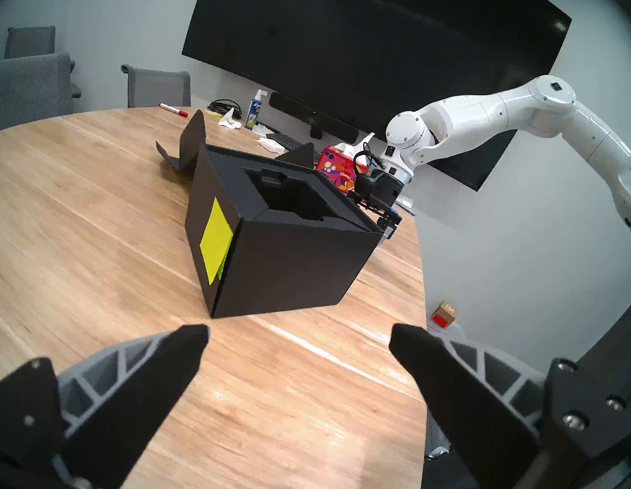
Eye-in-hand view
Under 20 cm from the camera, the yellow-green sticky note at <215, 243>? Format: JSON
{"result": false}
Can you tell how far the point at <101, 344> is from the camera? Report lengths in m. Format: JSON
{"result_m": 0.247}
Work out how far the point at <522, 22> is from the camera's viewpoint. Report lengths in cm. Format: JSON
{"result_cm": 89.2}
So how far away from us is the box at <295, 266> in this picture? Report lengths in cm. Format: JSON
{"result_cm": 35.2}
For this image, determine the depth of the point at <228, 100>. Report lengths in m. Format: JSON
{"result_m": 1.439}
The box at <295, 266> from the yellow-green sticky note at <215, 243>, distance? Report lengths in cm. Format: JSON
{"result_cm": 10.3}
